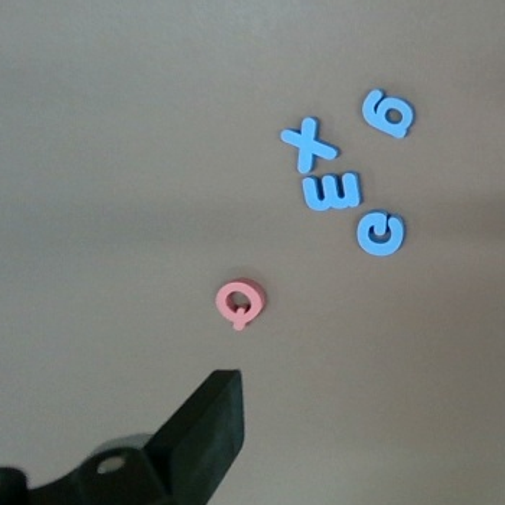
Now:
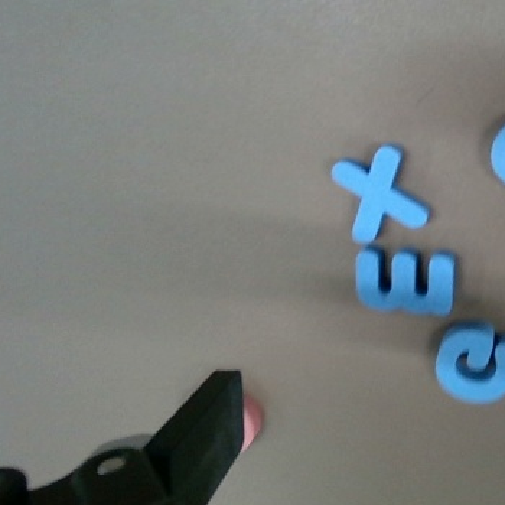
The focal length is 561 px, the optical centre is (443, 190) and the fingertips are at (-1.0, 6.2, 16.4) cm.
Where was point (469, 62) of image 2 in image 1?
[343, 66]
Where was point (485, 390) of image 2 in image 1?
[387, 247]
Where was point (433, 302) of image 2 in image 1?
[349, 200]
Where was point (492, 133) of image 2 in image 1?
[362, 101]
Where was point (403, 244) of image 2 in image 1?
[326, 170]
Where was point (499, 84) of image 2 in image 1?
[361, 75]
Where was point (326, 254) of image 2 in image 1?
[284, 183]
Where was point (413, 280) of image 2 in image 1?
[336, 189]
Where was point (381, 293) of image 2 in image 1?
[319, 200]
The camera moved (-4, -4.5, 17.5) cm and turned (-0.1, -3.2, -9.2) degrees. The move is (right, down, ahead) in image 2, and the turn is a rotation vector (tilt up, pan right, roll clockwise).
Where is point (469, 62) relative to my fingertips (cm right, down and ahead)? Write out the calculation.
Match in image 1: (343, 66)
Lens distortion: small
Without the rotation = (343, 66) rotated by (0.1, 3.2, 9.2) degrees = (396, 54)
Disparity in x = 396 − 469 = -73 px
Pixels from centre = 396 − 443 = -47 px
Depth = (focal length × move right − pixels from centre × move ahead) / disparity = (561 × (-4) − (-47) × 17.5) / (-73) = (-2244 − (-822.5)) / (-73) = -1421.5 / (-73) = 19.5 cm
Right of the camera = (x − centre x) × depth / focal length = (469 − 443) × 19.5 / 561 = 0.9 cm
Down from the camera = (y − centre y) × depth / focal length = (62 − 190) × 19.5 / 561 = -4.4 cm
Offset = (right, down, depth) − fingertips = (0.9, -4.4, 19.5) − (-1.0, 6.2, 16.4) = (1.9, -10.6, 3.1) cm
Is that point where the fingertips would close? no
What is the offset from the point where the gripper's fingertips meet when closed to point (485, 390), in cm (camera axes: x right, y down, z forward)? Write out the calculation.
Match in image 1: (387, 247)
Lens distortion: small
Without the rotation = (387, 247) rotated by (0.1, 3.2, 9.2) degrees = (410, 239)
Disparity in y = 239 − 390 = -151 px
Pixels from centre = 239 − 190 = 49 px
Depth = (focal length × move down − pixels from centre × move ahead) / disparity = (561 × (-4.5) − 49 × 17.5) / (-151) = (-2524.5 − 857.5) / (-151) = -3382 / (-151) = 22.4 cm
Right of the camera = (x − centre x) × depth / focal length = (485 − 443) × 22.4 / 561 = 1.7 cm
Down from the camera = (y − centre y) × depth / focal length = (390 − 190) × 22.4 / 561 = 8.0 cm
Offset = (right, down, depth) − fingertips = (1.7, 8.0, 22.4) − (-1.0, 6.2, 16.4) = (2.7, 1.8, 6.0) cm
Is that point where the fingertips would close? no
